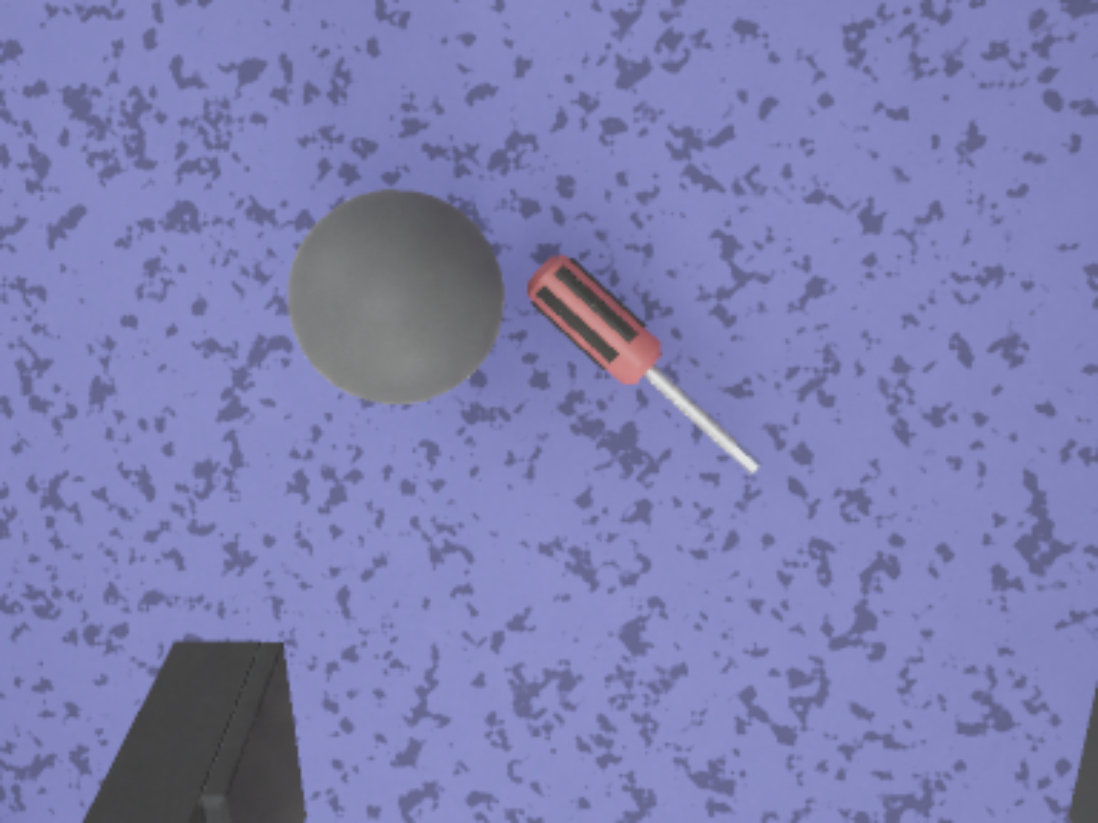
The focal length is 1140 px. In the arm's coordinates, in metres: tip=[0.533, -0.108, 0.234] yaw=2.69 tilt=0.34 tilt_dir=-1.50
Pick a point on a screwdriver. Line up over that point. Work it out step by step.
Screwdriver: pixel (617, 339)
Spot straight below the gripper: (755, 361)
Gap right in the picture ≈ -0.043 m
Gap up in the picture ≈ 0.009 m
Picture right, in the arm's axes = (cos(yaw), sin(yaw)) = (cos(2.69), sin(2.69)) = (-0.900, 0.436)
Picture up, in the arm's axes = (-sin(yaw), cos(yaw)) = (-0.436, -0.900)
Move = gap right × picture right + gap up × picture up = -0.043 × (-0.900, 0.436) + 0.009 × (-0.436, -0.900) = (0.035, -0.027) m
New position = tip + move = (0.533, -0.108) + (0.035, -0.027) = (0.568, -0.135) m
Distance to move = √(0.035² + (-0.027)²) = 0.044 m
Already lined up (within 0.02 m)? 0.044 ≥ 0.02, so no
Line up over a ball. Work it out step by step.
Ball: pixel (397, 296)
Spot straight below the gripper: (755, 361)
Gap right in the picture ≈ -0.099 m
Gap up in the picture ≈ 0.025 m
Picture right, in the arm's axes = (cos(yaw), sin(yaw)) = (cos(2.69), sin(2.69)) = (-0.900, 0.436)
Picture up, in the arm's axes = (-sin(yaw), cos(yaw)) = (-0.436, -0.900)
Move = gap right × picture right + gap up × picture up = -0.099 × (-0.900, 0.436) + 0.025 × (-0.436, -0.900) = (0.078, -0.066) m
New position = tip + move = (0.533, -0.108) + (0.078, -0.066) = (0.611, -0.174) m
Distance to move = √(0.078² + (-0.066)²) = 0.102 m
Already lined up (within 0.02 m)? 0.102 ≥ 0.02, so no
